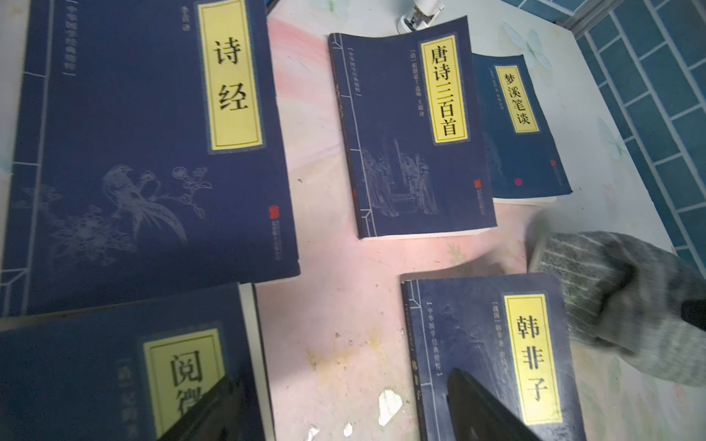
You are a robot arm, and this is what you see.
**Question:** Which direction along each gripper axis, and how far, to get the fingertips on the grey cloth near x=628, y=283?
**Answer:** Right: 25.4 cm, down: 4.7 cm, forward: 11.6 cm.

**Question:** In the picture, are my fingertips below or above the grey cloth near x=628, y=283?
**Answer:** Below.

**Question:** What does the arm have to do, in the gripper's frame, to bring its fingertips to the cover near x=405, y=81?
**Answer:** Right: 5.5 cm, up: 10.3 cm, forward: 19.8 cm.

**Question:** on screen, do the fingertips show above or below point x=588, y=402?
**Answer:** Above.

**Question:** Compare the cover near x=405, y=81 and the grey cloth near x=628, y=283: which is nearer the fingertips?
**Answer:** The cover.

